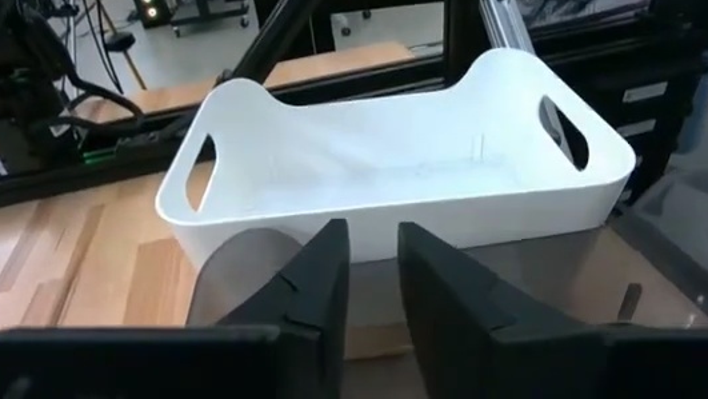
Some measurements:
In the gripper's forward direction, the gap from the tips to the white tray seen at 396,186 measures 171 millimeters.
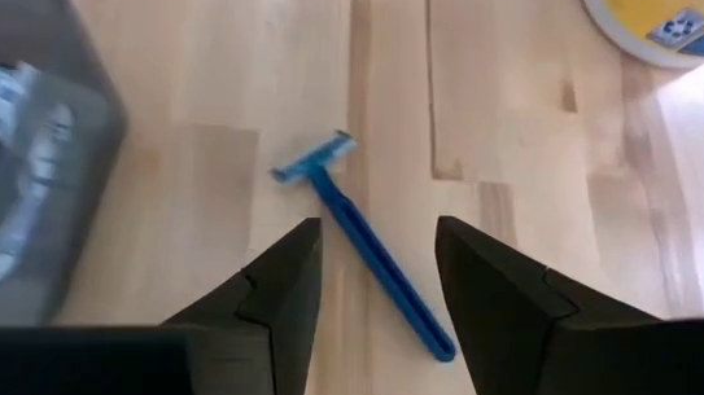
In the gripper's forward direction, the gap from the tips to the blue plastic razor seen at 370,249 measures 75 millimeters.
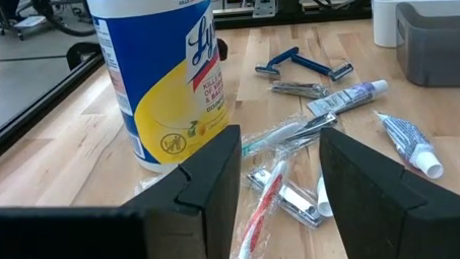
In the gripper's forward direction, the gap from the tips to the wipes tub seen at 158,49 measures 106 millimeters.
